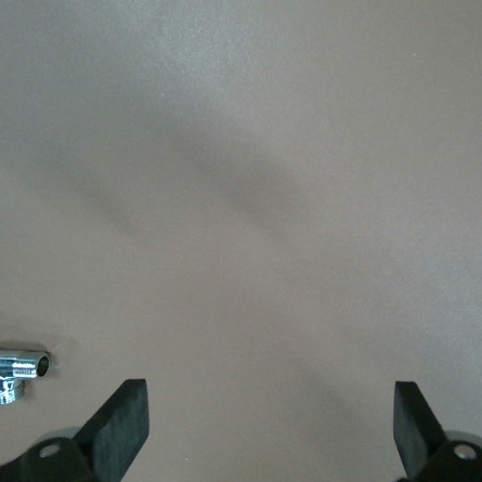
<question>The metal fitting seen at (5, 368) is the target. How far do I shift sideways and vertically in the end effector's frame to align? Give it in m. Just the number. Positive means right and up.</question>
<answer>(-0.194, -0.035)</answer>
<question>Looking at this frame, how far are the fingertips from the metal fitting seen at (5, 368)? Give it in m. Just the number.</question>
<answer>0.233</answer>
